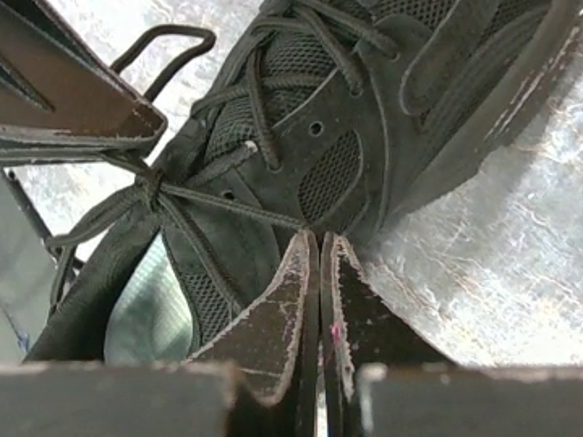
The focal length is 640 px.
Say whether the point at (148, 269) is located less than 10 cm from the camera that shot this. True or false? False.
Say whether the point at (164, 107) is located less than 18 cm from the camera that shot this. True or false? False.
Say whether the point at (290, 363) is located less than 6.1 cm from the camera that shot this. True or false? False.
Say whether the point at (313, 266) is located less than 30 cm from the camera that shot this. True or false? True.
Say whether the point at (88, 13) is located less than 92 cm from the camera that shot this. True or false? True.
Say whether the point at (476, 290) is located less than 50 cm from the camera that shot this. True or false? True.
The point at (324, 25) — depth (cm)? It's about 17.7 cm away.
